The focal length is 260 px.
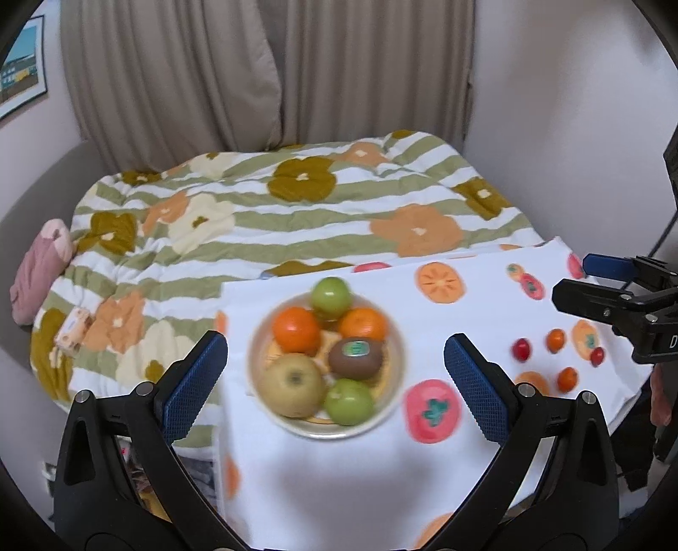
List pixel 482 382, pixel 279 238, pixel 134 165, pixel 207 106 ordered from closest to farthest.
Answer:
pixel 482 382 < pixel 279 238 < pixel 207 106 < pixel 134 165

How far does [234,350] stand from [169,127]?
1244 mm

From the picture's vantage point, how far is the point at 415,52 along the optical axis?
0.959 meters

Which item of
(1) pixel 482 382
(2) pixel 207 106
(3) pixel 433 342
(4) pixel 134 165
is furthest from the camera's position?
(4) pixel 134 165

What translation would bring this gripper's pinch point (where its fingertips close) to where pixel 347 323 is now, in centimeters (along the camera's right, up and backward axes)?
(1.3, -4.1, -17.3)

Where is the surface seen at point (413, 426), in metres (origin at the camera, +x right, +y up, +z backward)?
(0.090, -0.195, -0.250)

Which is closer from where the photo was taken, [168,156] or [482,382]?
[482,382]

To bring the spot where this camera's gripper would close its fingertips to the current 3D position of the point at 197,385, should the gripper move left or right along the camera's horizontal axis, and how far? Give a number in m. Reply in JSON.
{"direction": "left", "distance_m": 0.050}

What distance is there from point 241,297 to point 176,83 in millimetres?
1127

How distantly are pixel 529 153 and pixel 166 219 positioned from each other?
150.0 centimetres

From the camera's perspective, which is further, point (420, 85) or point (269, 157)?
point (420, 85)

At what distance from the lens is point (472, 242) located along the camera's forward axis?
714 mm

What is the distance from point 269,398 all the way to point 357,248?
51.4cm

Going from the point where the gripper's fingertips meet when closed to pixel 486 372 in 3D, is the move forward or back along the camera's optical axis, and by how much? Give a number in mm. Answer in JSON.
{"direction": "back", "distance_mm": 56}

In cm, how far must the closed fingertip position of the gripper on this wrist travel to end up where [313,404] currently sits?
15.6

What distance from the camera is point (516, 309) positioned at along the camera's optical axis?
0.354 meters

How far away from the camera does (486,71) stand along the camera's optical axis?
902mm

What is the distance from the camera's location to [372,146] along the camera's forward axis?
1140 millimetres

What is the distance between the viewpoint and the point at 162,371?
0.466 m

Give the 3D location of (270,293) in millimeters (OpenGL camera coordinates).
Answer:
(-104, -53, -397)

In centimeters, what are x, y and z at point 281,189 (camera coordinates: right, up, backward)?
(-19.7, 25.1, -89.8)

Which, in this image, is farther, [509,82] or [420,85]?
[420,85]

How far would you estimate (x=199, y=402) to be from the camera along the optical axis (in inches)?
3.00

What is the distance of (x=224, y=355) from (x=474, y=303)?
37.8 cm

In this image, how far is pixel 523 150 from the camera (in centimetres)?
86.9

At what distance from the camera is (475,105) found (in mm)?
1091

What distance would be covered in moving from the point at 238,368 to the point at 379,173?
876 mm
